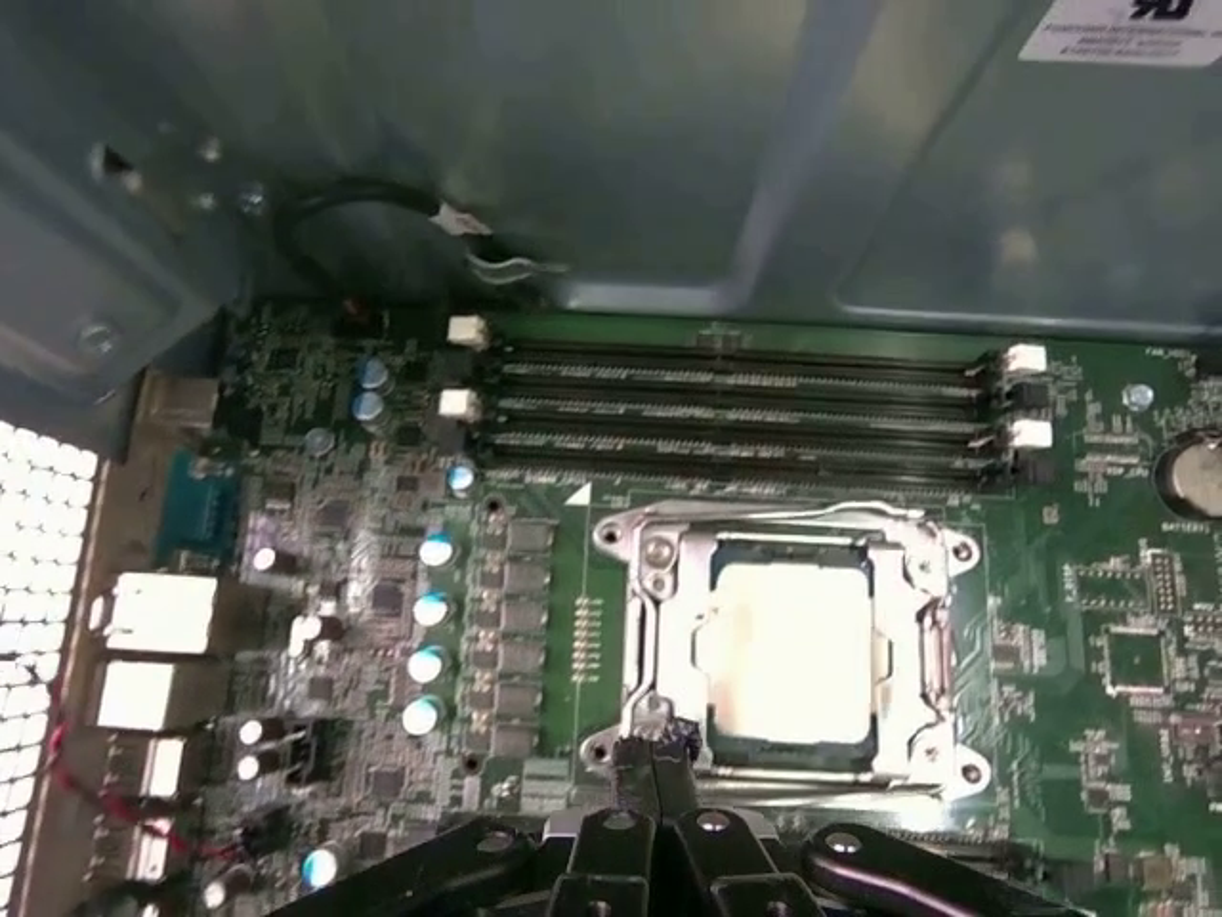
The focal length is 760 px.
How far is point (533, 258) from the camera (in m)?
0.199
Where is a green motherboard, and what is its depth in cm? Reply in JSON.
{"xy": [1127, 633], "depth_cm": 20.0}
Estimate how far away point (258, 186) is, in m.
0.163
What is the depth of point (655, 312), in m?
0.219
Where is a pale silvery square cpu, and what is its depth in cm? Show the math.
Pixel: (795, 656)
Edges: (783, 562), (783, 742)
Size in the image = 742 - 562 = 180 px
Physical size ≈ 4.4 cm
Distance from the camera = focal length * physical size / size in the image = 760 * 4.4 / 180 = 18.6 cm
